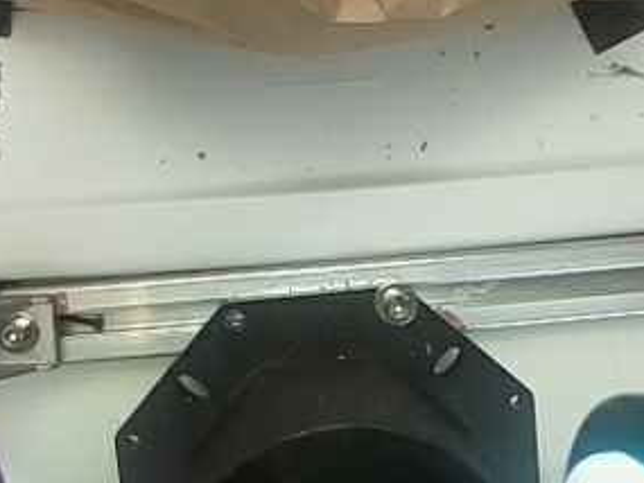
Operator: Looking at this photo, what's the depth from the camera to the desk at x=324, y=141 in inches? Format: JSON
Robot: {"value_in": 10.7}
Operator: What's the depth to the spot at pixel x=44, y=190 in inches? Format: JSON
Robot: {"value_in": 10.6}
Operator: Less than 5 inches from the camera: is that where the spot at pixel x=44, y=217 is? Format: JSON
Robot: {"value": false}
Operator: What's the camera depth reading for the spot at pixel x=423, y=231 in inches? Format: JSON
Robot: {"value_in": 10.8}
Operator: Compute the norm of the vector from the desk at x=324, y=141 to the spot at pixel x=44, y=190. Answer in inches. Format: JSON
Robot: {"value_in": 4.1}
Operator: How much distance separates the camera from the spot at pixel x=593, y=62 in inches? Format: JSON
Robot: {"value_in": 10.9}
